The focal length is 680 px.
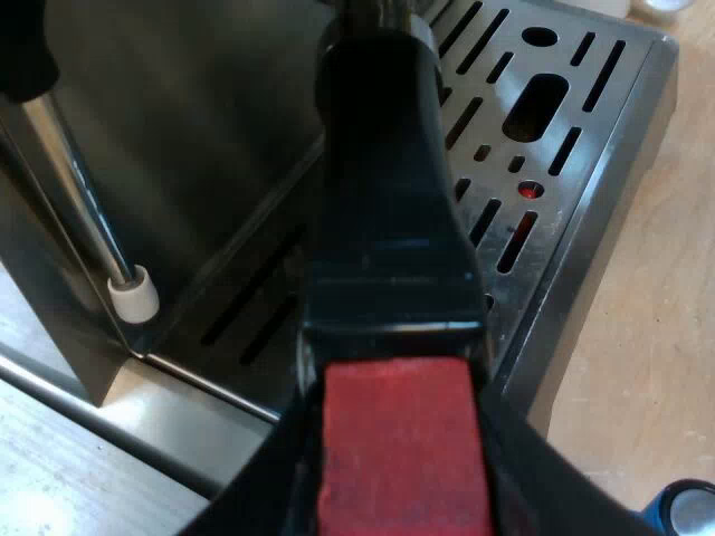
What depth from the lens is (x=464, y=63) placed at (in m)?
0.342

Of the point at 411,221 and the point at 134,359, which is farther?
the point at 134,359

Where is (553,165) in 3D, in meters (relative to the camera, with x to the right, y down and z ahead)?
(0.081, -0.052, 0.294)

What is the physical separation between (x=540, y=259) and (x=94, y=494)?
6.80 inches

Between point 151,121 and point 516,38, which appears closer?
point 151,121

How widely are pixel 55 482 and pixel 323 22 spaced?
0.190 meters

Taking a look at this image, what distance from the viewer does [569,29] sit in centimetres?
35.4

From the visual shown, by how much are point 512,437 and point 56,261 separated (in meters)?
0.143

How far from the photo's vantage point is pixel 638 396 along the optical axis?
0.286 m

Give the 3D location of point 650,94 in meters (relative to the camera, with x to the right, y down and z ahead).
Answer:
(0.136, -0.091, 0.326)

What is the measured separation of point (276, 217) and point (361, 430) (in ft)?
0.641

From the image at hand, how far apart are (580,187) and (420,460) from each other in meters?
0.226

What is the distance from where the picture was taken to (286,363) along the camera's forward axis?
227 millimetres

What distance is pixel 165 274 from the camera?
0.228 metres

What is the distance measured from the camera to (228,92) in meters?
0.225

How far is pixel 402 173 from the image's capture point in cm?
11.0

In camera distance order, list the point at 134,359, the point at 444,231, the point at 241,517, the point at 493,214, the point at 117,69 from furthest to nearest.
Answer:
the point at 493,214 → the point at 134,359 → the point at 117,69 → the point at 444,231 → the point at 241,517

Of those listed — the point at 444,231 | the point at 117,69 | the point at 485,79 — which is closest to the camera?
the point at 444,231

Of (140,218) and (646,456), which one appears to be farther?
(646,456)

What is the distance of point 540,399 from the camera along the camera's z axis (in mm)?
232

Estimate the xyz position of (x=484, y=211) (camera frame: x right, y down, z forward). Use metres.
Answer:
(0.048, -0.030, 0.275)

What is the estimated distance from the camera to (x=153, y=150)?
7.89 inches
